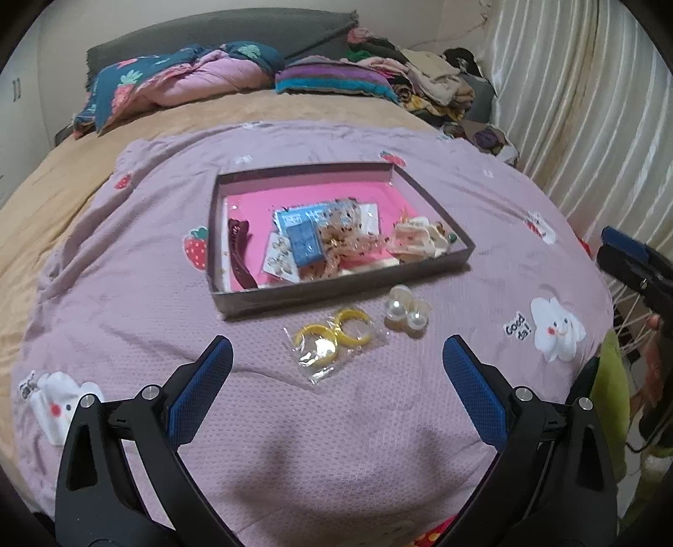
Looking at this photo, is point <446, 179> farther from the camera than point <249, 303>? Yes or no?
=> Yes.
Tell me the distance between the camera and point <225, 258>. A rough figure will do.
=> Approximately 277 millimeters.
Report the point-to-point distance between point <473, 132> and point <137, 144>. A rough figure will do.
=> Approximately 1771 millimeters.
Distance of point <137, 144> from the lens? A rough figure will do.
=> Approximately 452 millimeters.
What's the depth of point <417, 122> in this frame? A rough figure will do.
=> Approximately 853 millimeters.
